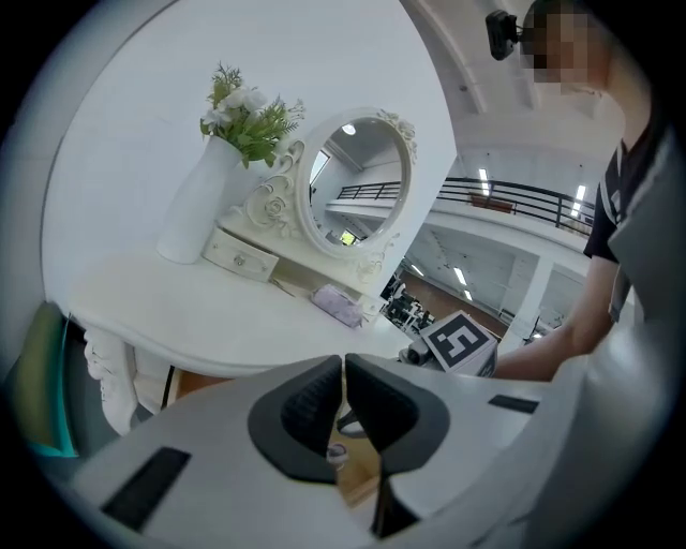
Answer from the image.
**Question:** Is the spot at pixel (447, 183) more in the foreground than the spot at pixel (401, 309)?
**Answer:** Yes.

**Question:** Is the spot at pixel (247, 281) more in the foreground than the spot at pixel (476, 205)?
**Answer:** Yes.

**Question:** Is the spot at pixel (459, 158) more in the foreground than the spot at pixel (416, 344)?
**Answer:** No.

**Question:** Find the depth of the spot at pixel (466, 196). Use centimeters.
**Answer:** 260 cm.

